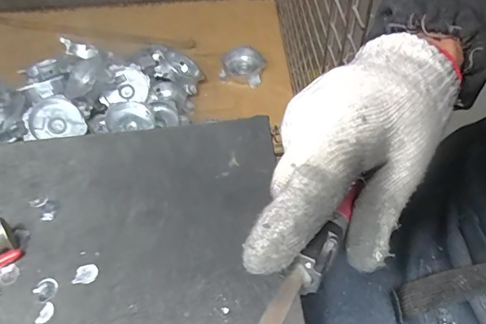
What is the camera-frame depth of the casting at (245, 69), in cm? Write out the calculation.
Edges: (221, 60), (263, 69)
Actual size across the line of sight ≈ 13.3 cm
Apparent size = √((263 − 221)² + (69 − 60)²) = 43 px
Focal length ≈ 430 px
Distance from the camera = focal length × actual size / apparent size = 430 × 13.3 / 43 = 133.0 cm
